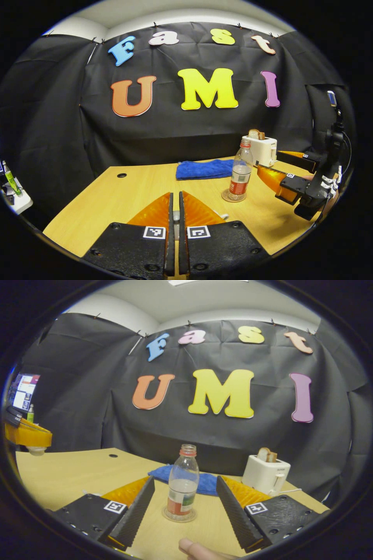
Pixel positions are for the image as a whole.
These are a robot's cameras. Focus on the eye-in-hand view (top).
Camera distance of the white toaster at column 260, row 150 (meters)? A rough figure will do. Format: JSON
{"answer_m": 0.53}
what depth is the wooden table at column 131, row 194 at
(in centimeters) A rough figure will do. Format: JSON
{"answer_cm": 38}
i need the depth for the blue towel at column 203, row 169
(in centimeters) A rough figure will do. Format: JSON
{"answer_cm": 55}
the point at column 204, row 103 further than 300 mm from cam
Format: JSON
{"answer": true}
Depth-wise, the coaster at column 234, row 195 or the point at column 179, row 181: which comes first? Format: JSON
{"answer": "coaster at column 234, row 195"}
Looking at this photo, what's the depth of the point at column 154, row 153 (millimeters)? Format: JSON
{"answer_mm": 692}
